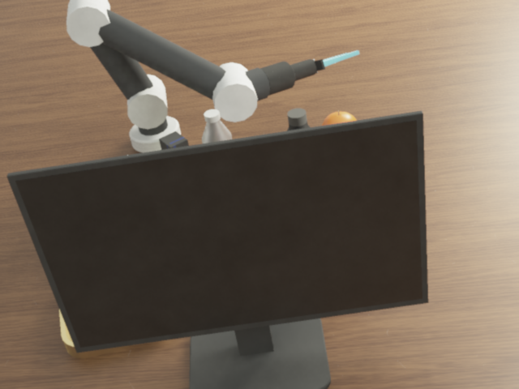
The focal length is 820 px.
Question: Is the monitor seen at 236,245 at a shallower depth than pixel 319,321? Answer yes or no.
Answer: yes

Question: I'd like the distance from the camera to pixel 273,306.
Answer: Depth: 1.24 meters.

Question: Depth of pixel 133,67 from the viewer?
Answer: It's 1.76 meters away.

